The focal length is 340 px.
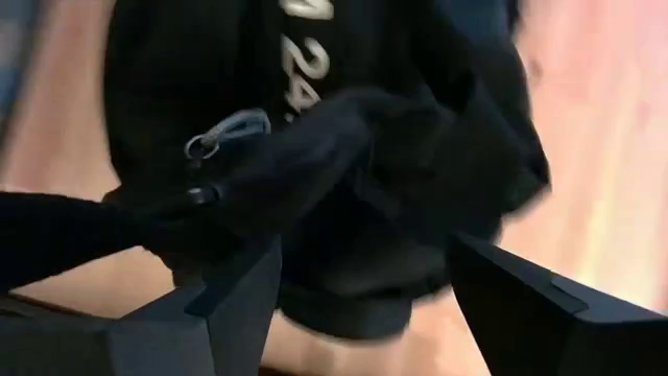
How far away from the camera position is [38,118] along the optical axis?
0.349 metres

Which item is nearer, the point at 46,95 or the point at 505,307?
the point at 505,307

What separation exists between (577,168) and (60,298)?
1.790 feet

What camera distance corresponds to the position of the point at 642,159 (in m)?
0.343

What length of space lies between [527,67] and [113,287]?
0.483 meters

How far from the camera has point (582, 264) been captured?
1.114ft

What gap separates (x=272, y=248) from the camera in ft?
0.308

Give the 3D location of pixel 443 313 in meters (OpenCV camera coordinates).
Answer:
(0.110, 0.125, 0.340)

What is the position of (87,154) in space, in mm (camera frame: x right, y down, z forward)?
(-256, -36, 348)

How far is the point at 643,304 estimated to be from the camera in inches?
13.28

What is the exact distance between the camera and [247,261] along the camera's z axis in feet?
0.267

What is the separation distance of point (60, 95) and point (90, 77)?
0.036 meters

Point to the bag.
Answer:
(344, 157)

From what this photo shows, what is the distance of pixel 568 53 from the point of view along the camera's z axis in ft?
1.144

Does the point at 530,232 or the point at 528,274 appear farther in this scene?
the point at 530,232

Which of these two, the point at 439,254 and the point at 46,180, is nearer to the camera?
the point at 439,254

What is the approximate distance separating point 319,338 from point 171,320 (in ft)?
1.027

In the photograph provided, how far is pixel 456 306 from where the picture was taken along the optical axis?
340mm
